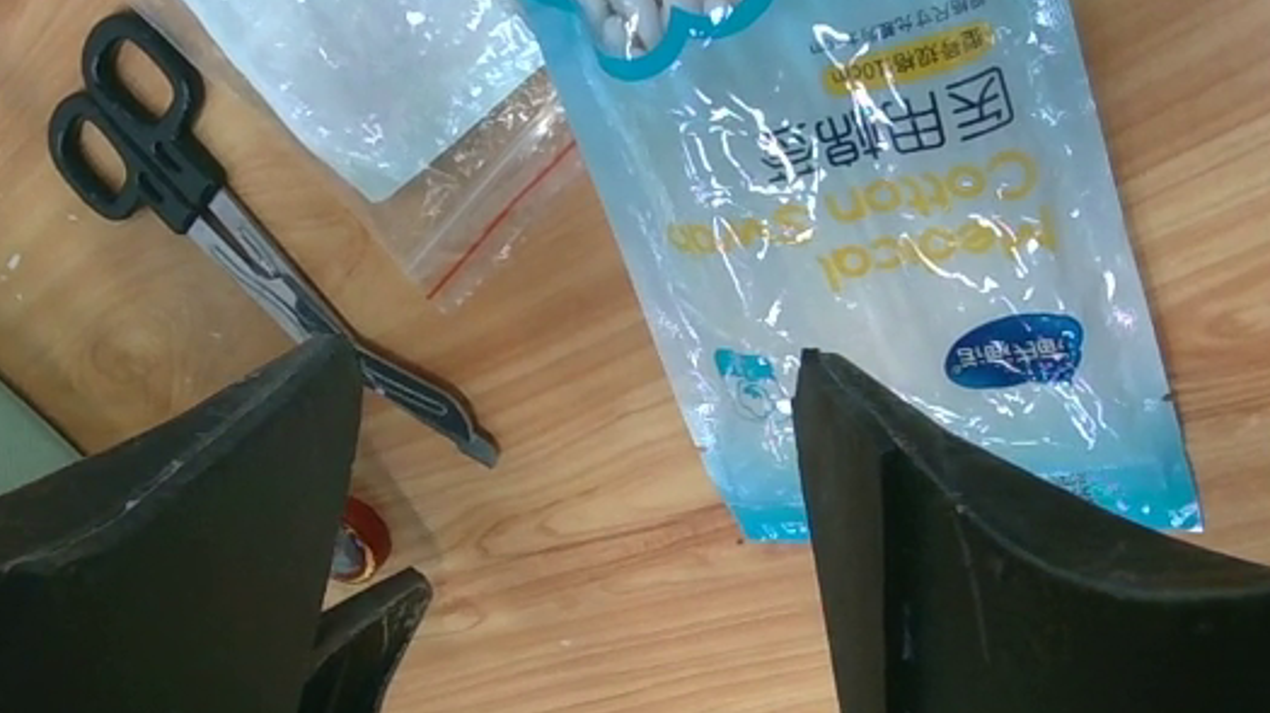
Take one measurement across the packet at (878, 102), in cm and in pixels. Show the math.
Actual size: about 8.7 cm
Opposite edges: (591, 172), (1080, 54)
Apparent size = sqrt((1080 - 591)^2 + (172 - 54)^2) = 503 px
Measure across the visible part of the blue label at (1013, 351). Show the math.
Actual size: about 2.2 cm
Opposite edges: (949, 351), (1080, 351)
Apparent size = 1080 - 949 = 131 px
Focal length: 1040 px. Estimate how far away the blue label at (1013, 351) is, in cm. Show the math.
Depth = focal length * actual size / apparent size = 1040 * 2.2 / 131 = 17.5 cm
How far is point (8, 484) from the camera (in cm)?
32.4
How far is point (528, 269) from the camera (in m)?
0.232
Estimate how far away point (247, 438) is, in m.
0.105
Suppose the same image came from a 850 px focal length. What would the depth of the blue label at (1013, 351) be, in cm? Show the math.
Depth = focal length * actual size / apparent size = 850 * 2.2 / 131 = 14.3 cm
